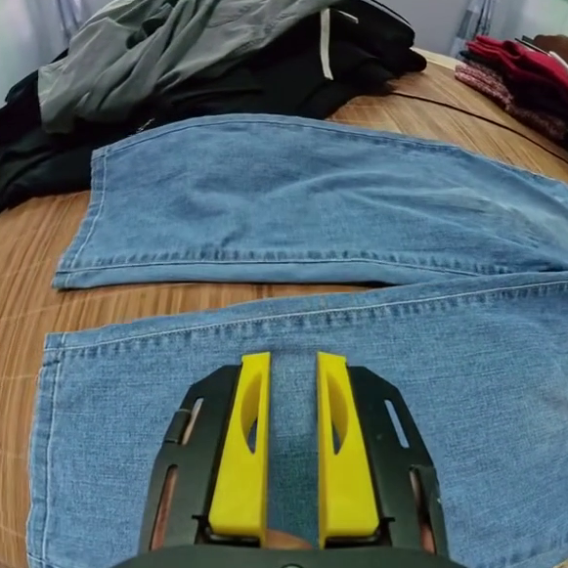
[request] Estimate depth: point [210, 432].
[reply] 76 millimeters
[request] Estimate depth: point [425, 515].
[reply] 48 millimeters
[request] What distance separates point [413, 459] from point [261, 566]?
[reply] 54 millimeters
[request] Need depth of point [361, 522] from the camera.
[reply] 48 millimeters
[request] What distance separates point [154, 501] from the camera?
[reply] 53 millimeters
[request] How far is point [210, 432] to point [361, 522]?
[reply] 52 millimeters
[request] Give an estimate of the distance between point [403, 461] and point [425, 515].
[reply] 18 millimeters
